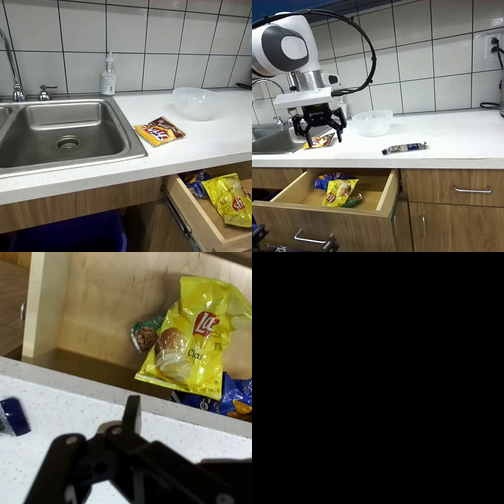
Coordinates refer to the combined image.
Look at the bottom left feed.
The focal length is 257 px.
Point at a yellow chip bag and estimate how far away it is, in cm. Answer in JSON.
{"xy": [196, 343], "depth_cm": 34.1}
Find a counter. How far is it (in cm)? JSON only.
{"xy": [50, 399], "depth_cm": 25.9}
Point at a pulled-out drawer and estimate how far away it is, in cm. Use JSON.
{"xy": [103, 294], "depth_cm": 36.9}
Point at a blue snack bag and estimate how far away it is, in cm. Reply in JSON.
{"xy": [239, 392], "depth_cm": 38.5}
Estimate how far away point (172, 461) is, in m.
0.089
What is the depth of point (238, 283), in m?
0.362
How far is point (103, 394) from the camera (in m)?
0.275
